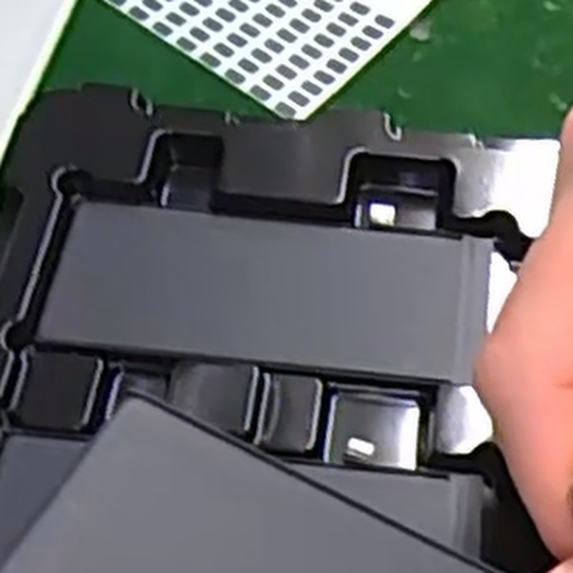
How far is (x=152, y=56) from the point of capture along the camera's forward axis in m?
0.30

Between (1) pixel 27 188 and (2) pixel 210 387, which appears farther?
(1) pixel 27 188

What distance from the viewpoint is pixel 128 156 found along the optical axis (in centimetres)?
26.9

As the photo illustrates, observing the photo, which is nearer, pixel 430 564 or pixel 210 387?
pixel 430 564

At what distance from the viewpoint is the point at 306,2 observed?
0.31 metres

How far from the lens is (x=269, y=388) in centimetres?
24.0

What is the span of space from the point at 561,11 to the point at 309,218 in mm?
100

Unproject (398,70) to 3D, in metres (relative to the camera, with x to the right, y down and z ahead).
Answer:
(0.029, -0.055, 0.298)

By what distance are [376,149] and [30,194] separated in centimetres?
7.7

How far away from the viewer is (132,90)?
0.28 metres

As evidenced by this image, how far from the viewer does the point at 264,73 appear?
11.71 inches

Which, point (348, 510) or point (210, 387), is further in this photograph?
point (210, 387)

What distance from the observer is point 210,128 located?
27.7 centimetres

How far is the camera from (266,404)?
9.40 inches

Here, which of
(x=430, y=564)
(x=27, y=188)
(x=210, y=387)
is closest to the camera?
(x=430, y=564)

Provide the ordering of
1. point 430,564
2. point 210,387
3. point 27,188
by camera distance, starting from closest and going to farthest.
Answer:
1. point 430,564
2. point 210,387
3. point 27,188

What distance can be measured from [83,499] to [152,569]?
0.040 feet

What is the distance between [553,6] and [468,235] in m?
0.09

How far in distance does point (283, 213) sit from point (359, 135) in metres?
0.03

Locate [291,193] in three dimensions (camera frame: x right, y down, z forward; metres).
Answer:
(0.001, -0.021, 0.267)

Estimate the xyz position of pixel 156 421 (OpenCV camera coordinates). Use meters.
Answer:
(-0.017, 0.018, 0.158)

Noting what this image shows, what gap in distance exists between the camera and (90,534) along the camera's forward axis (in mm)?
145
